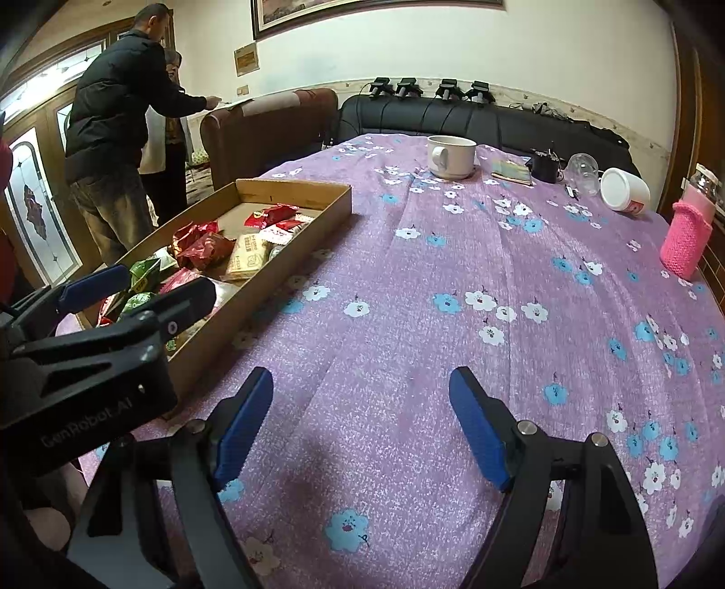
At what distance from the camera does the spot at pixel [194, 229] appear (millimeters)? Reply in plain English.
The camera's distance to the spot at pixel [194, 229] comes out to 261 mm.

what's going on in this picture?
black and blue grippers reach over a table with a purple floral cloth, where there's a box of wrapped sweets and some cups, while people stand in the background by a door.

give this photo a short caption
gripper over a flowery purple tablecloth

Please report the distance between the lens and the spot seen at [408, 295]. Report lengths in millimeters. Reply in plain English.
The depth of the spot seen at [408, 295] is 222 mm.

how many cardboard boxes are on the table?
there's one cardboard box on the table.

